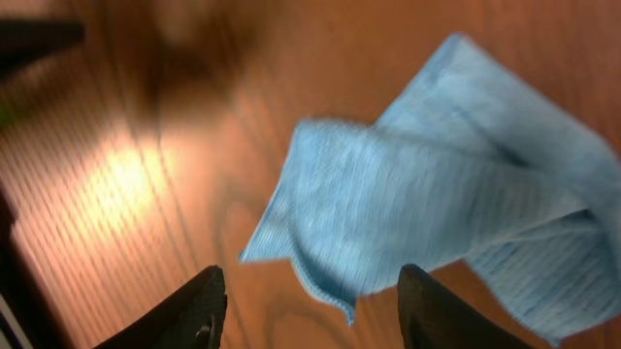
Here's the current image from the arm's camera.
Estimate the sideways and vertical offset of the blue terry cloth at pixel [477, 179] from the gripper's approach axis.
4.7in right / 1.0in down

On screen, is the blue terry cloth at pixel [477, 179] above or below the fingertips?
above

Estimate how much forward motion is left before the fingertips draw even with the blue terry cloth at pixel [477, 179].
around 5.0in

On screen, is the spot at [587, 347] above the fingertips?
no

